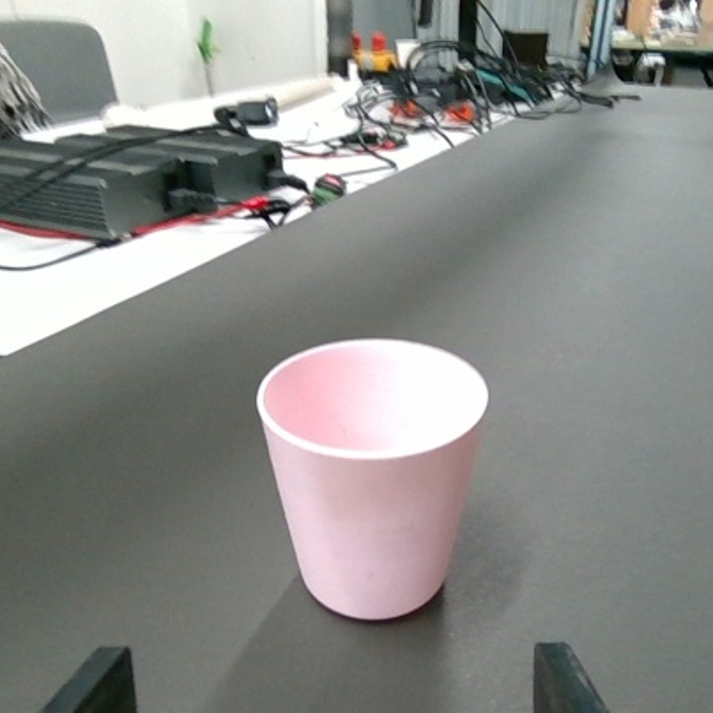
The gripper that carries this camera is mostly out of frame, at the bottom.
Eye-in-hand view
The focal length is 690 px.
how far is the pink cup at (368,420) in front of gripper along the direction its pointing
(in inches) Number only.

4.1

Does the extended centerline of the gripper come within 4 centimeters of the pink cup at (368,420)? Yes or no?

No

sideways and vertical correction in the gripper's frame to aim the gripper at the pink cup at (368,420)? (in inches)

0.2 to the right, 2.3 up

